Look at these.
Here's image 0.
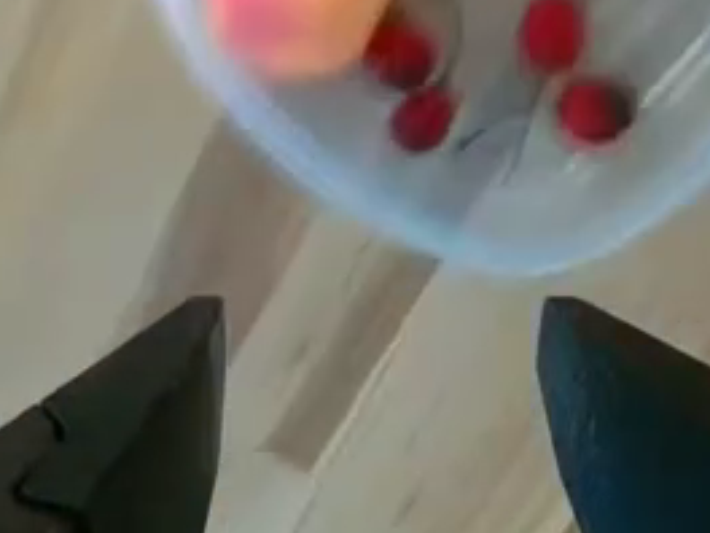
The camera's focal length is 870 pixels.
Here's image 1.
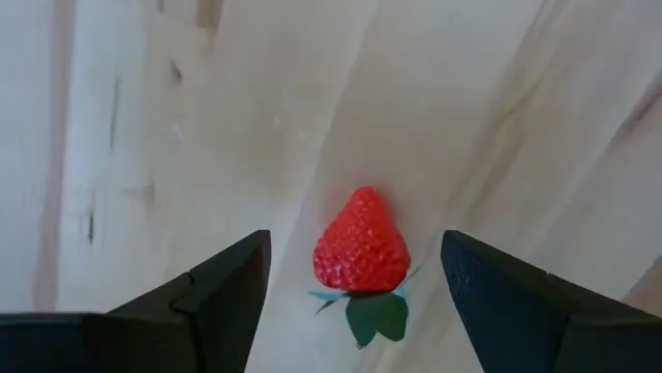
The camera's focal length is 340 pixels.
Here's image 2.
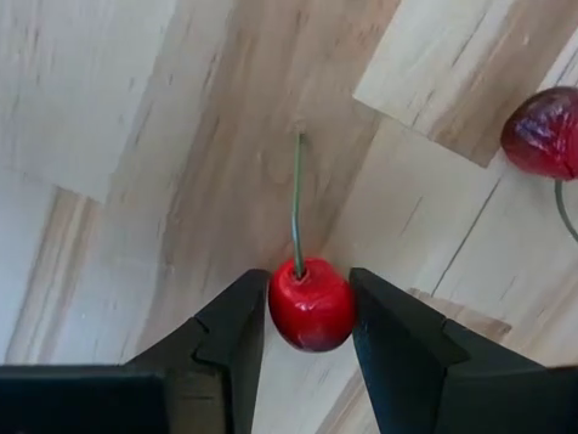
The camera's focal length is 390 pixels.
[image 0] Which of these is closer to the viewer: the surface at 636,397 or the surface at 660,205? the surface at 636,397
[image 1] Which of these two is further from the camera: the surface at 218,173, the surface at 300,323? the surface at 300,323
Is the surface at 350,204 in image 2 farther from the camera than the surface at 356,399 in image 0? no
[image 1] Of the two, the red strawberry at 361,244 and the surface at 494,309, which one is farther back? the red strawberry at 361,244
